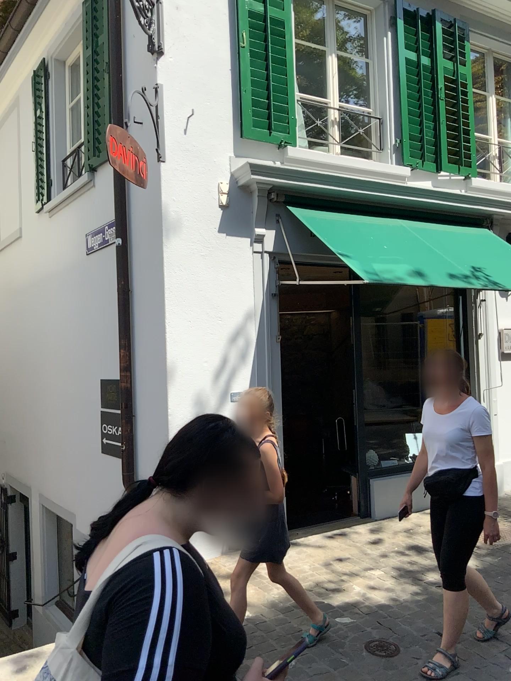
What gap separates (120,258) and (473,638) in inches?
146

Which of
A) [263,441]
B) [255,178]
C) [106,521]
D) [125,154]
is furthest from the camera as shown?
[255,178]

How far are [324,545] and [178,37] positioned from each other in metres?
4.27

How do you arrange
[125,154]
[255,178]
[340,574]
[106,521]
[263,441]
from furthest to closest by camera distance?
1. [255,178]
2. [125,154]
3. [340,574]
4. [263,441]
5. [106,521]

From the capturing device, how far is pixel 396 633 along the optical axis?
3.20m

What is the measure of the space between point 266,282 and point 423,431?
2.10 meters

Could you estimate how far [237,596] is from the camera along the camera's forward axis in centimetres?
322

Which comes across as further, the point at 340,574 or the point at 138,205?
the point at 138,205

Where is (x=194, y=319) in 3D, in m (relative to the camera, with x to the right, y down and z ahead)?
(-0.49, -0.15, 4.47)

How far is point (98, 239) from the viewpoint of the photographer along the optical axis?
16.3 ft

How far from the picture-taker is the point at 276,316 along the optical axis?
16.0 feet

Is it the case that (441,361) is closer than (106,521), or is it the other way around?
(106,521)

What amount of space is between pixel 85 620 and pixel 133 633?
0.39 feet

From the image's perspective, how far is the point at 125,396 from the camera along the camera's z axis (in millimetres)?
4770

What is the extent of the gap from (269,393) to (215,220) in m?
2.03

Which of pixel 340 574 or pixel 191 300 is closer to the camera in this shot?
pixel 340 574

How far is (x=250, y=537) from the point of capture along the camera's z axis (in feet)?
9.67

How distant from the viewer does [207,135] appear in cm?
457

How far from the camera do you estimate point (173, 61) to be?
452cm

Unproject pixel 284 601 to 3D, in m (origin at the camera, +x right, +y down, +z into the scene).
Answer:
(0.18, 1.64, 3.54)

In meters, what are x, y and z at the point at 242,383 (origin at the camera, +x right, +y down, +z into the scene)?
(-0.12, 0.36, 4.64)

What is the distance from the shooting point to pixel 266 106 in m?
4.83

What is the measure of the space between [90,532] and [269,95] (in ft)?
14.4
